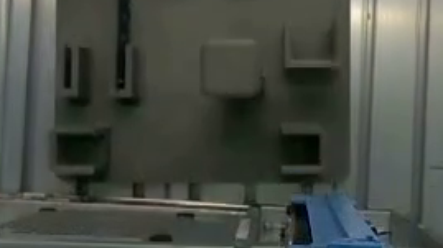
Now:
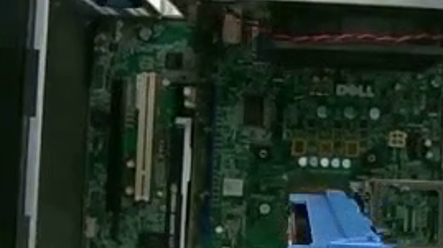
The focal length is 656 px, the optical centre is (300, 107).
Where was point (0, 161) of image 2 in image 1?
out of view
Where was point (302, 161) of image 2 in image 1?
out of view
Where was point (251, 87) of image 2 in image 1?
out of view
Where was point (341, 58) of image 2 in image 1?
out of view
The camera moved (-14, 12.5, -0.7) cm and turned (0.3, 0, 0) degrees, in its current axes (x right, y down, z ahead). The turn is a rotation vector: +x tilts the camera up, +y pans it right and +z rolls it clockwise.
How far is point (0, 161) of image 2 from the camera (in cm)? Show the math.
Match in image 1: out of view, so can't triangulate
Depth: about 28.9 cm
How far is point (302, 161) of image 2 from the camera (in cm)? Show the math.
Match in image 1: out of view, so can't triangulate
Depth: about 44.2 cm
